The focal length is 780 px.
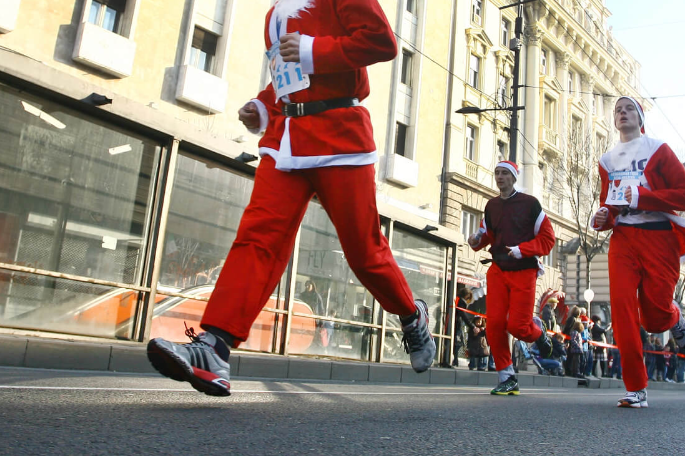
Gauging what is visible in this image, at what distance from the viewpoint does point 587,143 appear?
31.2m

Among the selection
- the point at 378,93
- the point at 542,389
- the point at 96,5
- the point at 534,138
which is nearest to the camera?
the point at 542,389

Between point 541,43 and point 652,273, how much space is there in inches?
1246

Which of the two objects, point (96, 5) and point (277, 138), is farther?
point (96, 5)

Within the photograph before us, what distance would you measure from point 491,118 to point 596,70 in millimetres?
14509

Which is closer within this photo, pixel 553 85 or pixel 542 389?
pixel 542 389

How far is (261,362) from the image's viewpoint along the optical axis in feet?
33.7

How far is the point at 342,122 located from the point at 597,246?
90.3 feet

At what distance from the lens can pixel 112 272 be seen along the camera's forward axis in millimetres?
11228

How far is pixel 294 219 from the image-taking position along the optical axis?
3.37m

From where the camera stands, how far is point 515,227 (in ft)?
22.3

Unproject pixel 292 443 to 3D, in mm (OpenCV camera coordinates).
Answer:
(-130, 574, 2150)

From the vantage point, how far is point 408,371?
1371cm

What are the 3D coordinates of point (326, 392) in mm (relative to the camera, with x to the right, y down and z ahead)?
(-109, 1165, 5698)

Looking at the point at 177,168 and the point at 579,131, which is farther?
the point at 579,131

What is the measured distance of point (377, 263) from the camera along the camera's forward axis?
3.51 metres

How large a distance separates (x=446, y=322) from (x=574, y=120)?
72.6 feet

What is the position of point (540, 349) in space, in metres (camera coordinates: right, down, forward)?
(4.23, 2.58, 16.67)

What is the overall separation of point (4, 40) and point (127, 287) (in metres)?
5.58

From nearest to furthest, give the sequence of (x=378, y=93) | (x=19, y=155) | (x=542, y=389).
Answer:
1. (x=19, y=155)
2. (x=542, y=389)
3. (x=378, y=93)

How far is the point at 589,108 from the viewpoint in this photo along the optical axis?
38.9 m

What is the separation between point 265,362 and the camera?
407 inches

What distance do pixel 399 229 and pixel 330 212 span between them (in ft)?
45.1
